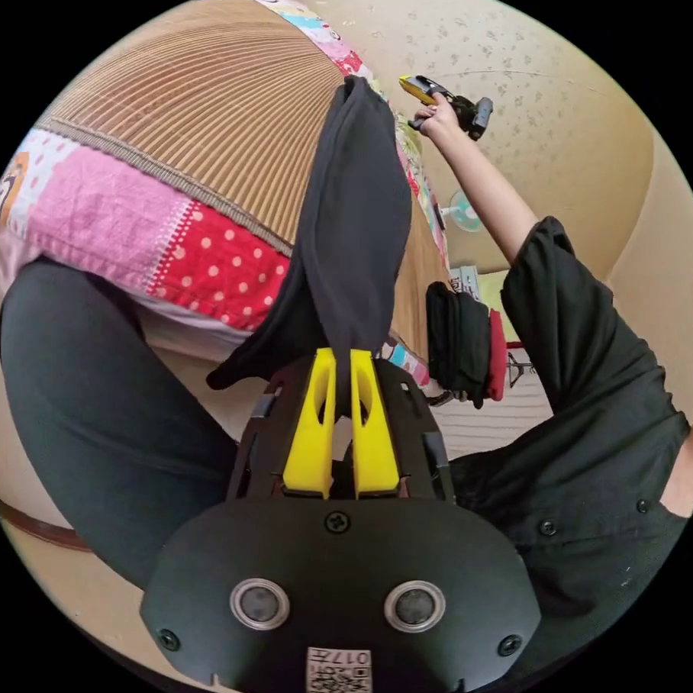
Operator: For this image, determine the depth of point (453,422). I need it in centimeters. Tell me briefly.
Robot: Point (453,422) has a depth from the camera of 258.1 centimeters.
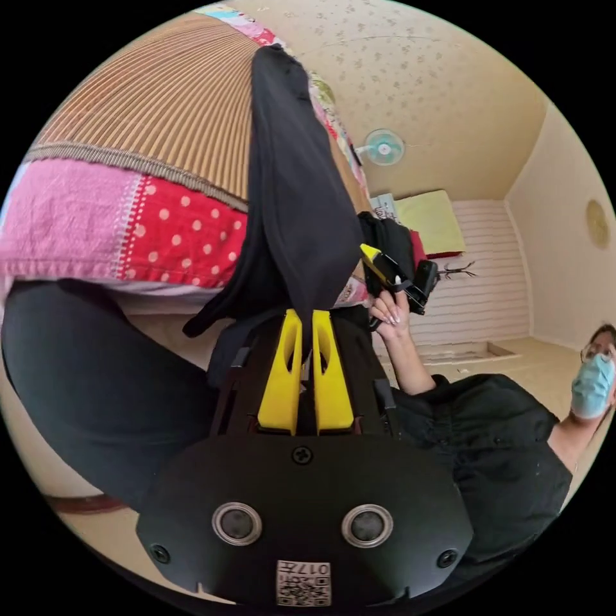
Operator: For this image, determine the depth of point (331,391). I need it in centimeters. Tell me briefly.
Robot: Point (331,391) has a depth from the camera of 7.3 centimeters.
